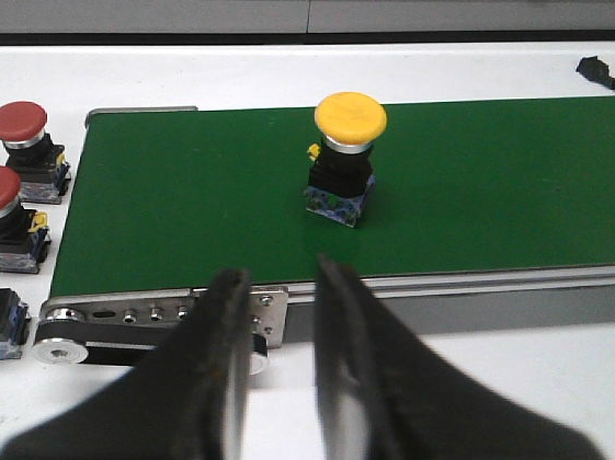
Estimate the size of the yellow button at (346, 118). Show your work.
Real span ≈ 3.7 cm
Endpoints: (315, 118), (386, 118)
Span in the image = 386 − 315 = 71 px
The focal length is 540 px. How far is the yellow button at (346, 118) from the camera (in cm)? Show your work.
Distance from the camera = focal length × real span / span in the image = 540 × 3.7 / 71 = 28.1 cm
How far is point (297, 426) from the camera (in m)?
0.313
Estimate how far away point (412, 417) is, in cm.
6.1
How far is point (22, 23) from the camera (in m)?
0.548
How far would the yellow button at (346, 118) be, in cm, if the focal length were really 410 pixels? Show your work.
Distance from the camera = focal length × real span / span in the image = 410 × 3.7 / 71 = 21.4 cm
